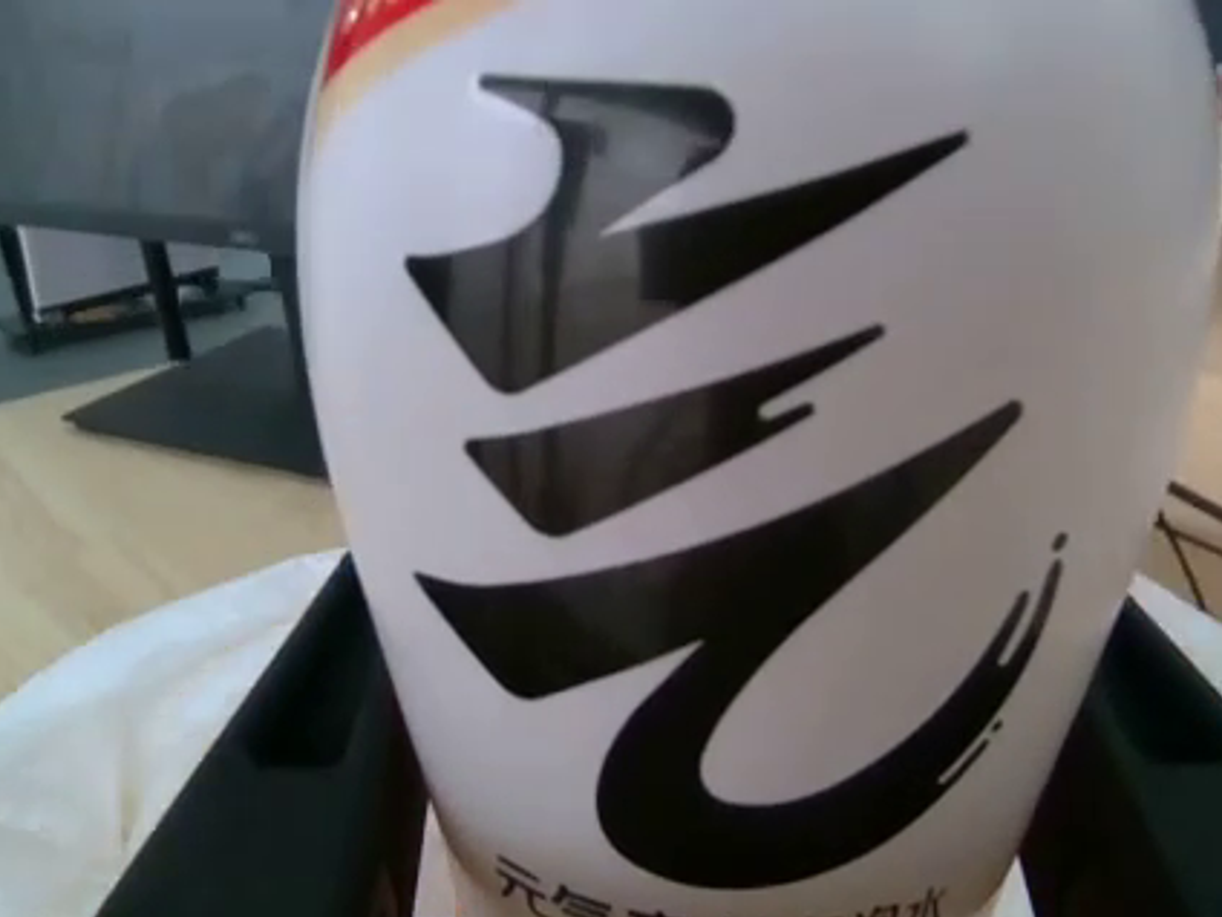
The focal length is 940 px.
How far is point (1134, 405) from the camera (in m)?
0.062
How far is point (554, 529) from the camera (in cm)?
6.2
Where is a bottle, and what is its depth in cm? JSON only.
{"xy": [759, 333], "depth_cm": 5.5}
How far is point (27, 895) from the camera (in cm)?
20.2
